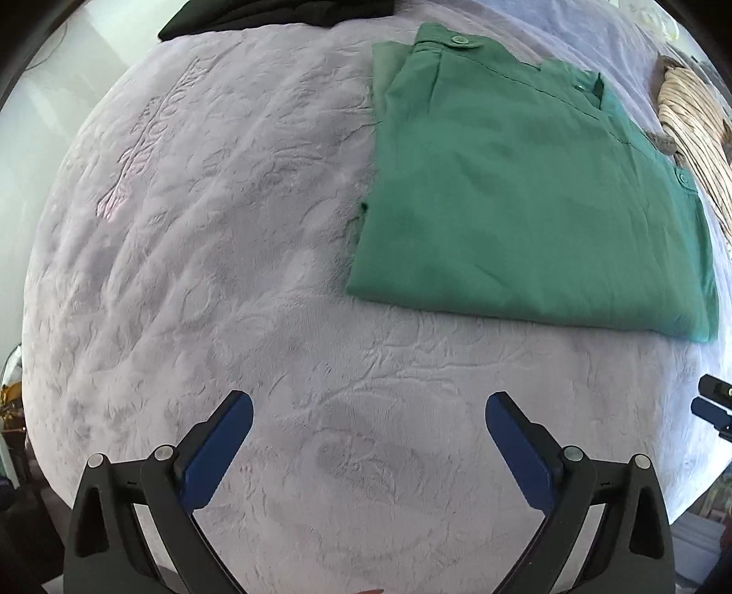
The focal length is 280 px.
Input: Depth to pixel (440, 175), please. Give it in cm. Tell me briefly.
Output: Looking through the camera, pixel (440, 175) is about 19.2 centimetres away.
Input: If I'm looking through this camera, how far away is pixel (450, 250) (cm)? Tell me briefly.
Output: Along the camera's viewing axis, pixel (450, 250) is 18.7 centimetres out.
Input: depth from camera for pixel (304, 339)
Give it in cm. Use a full sentence.
Output: From where the picture was taken, pixel (304, 339) is about 20.6 centimetres away.
Input: I want to know how far pixel (226, 231) is from the camera. Give it in cm. Tell me briefly.
Output: The scene depth at pixel (226, 231) is 21.4 centimetres.
